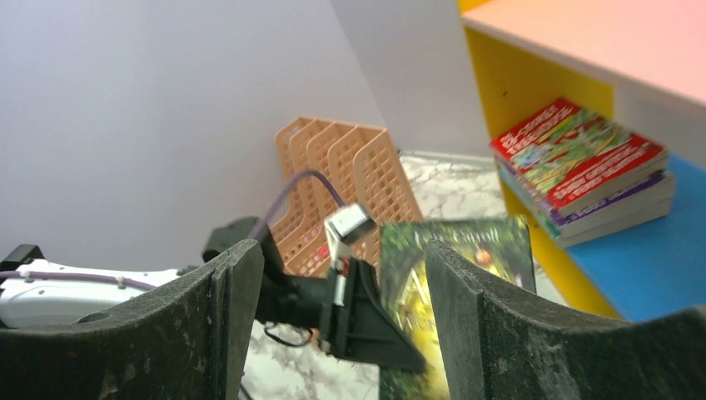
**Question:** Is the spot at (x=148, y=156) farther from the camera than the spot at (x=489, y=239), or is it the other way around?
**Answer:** spot at (x=148, y=156)

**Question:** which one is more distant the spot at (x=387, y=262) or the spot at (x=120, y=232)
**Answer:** spot at (x=120, y=232)

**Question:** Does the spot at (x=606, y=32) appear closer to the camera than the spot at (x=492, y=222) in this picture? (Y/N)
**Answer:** Y.

